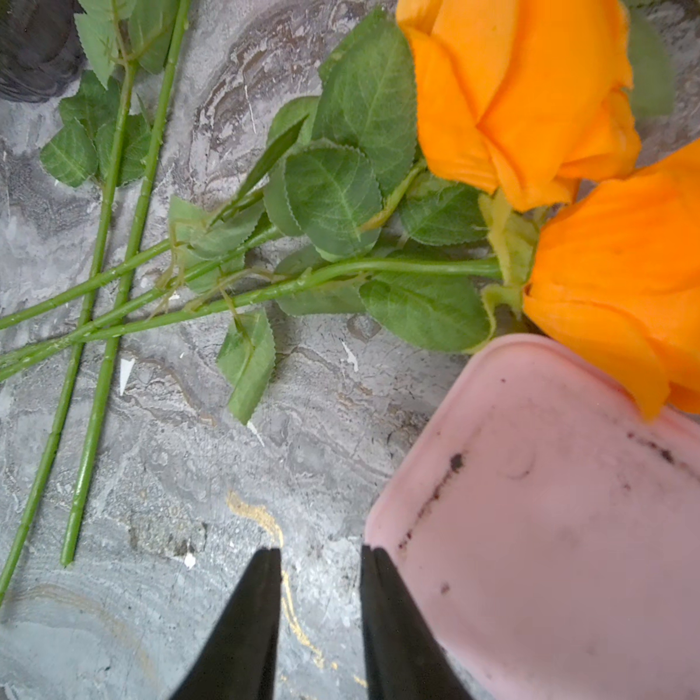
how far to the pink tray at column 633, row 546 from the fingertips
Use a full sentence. Distance from the claw tips to the pink tray at column 633, row 546 is estimated at 8.1 cm.
